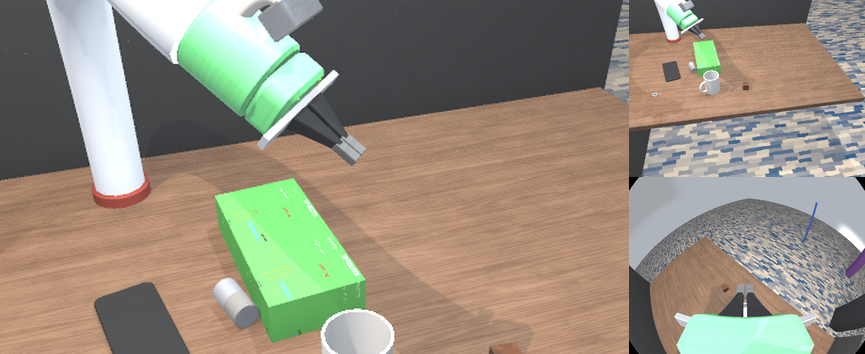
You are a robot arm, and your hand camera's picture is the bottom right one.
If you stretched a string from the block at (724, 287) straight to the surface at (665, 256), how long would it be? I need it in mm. 2578mm
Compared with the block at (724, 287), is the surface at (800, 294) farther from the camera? yep
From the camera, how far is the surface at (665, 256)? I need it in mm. 1678mm
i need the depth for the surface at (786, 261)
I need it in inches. 51.0in
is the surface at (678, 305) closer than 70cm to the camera yep
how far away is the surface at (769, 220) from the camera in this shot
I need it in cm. 219.8cm
